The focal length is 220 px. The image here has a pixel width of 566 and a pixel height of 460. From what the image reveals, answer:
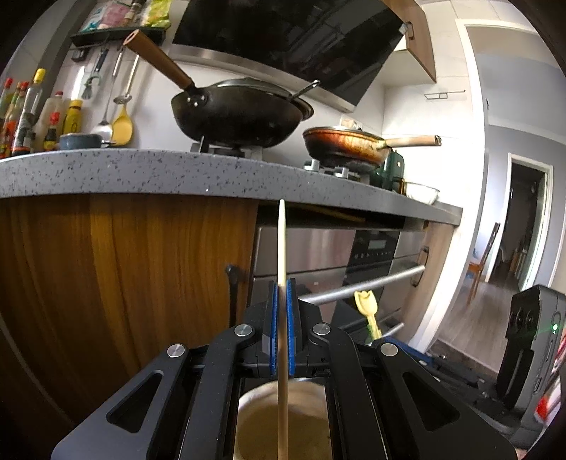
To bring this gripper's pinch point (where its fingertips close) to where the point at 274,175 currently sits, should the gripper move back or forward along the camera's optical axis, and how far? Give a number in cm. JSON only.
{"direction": "forward", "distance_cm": 11.8}

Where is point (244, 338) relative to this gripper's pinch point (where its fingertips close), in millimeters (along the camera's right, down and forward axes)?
(-14, 4, -56)

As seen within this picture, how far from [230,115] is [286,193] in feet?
0.837

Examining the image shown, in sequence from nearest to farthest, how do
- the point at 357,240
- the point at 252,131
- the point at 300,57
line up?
1. the point at 357,240
2. the point at 252,131
3. the point at 300,57

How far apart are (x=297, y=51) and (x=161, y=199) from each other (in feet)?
2.677

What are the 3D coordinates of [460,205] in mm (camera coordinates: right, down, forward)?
(864, -137, 798)

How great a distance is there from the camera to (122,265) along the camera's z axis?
206 millimetres

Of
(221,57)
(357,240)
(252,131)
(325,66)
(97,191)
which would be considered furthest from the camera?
(325,66)

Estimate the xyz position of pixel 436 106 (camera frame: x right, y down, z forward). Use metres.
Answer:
(0.847, -0.704, 0.824)

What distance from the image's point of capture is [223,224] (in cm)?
26.4

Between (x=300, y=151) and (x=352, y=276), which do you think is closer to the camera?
(x=352, y=276)

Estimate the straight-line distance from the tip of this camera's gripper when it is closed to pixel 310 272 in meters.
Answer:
0.244

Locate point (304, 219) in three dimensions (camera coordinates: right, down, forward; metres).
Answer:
(0.036, -0.024, 0.370)

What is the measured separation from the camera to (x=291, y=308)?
92 millimetres

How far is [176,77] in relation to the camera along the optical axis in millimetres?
276

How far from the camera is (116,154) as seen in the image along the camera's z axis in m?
0.152

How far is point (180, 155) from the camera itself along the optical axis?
0.618 feet

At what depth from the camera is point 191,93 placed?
1.127ft

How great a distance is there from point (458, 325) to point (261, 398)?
1898 mm

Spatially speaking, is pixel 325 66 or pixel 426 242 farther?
pixel 325 66

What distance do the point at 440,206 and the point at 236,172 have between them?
1.079 meters

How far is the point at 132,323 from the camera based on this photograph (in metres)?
0.227

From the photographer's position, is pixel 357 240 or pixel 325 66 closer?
pixel 357 240

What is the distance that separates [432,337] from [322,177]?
1154 mm

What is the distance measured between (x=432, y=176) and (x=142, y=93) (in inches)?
53.21

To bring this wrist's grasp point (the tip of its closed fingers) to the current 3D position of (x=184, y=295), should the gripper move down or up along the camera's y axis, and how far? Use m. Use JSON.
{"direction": "down", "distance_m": 0.047}

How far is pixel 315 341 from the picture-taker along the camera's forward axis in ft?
0.242
